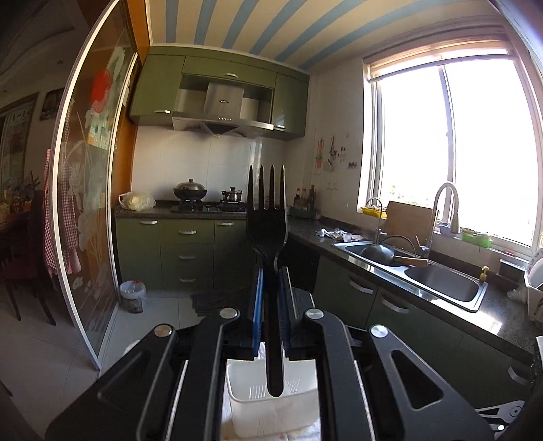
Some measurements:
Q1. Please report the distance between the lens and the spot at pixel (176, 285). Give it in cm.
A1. Maybe 170.7 cm.

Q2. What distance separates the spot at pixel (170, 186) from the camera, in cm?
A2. Maybe 200.9 cm.

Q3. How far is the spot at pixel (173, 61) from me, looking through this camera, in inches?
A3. It's 54.5 in away.

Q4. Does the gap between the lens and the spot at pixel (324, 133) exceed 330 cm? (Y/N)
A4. N

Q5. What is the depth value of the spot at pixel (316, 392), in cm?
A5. Maybe 18.0 cm.

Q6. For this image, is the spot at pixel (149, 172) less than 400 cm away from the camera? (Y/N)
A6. Y

